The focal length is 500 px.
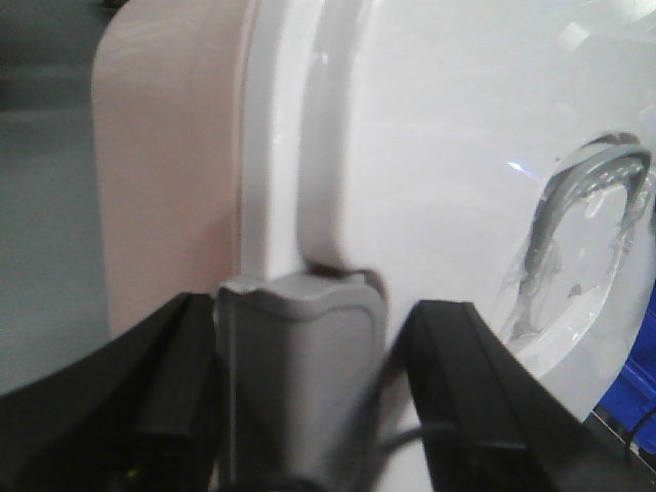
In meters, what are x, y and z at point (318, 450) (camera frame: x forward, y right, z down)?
(0.102, 0.000, 0.046)

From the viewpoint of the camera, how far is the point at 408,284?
11.7 centimetres

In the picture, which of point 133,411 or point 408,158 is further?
point 408,158

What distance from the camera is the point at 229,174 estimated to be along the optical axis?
9.9cm

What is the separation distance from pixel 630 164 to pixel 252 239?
0.174 meters

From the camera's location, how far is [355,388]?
0.104 meters

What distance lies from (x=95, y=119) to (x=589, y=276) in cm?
22.4

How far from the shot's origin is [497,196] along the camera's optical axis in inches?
5.43

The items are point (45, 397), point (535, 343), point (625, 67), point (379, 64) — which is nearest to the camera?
point (45, 397)

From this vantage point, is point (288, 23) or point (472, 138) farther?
point (472, 138)

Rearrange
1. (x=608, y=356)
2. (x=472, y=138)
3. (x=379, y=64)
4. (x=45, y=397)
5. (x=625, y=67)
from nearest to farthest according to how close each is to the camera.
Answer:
(x=45, y=397)
(x=379, y=64)
(x=472, y=138)
(x=625, y=67)
(x=608, y=356)

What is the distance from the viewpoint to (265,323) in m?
0.090

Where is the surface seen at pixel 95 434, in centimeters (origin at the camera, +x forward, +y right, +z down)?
(6.8, -2.9, 2.8)

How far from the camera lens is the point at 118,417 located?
7.4cm

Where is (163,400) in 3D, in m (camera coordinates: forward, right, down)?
(0.081, -0.024, 0.028)

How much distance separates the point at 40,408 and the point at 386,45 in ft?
0.262

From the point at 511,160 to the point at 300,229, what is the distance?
71 mm

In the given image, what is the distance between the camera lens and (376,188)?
4.00 inches

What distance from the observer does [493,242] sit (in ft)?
0.482

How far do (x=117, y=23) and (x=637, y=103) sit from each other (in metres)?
0.181

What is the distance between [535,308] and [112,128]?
16.8 cm

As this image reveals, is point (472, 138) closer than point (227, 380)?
No

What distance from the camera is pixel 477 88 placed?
0.116 metres
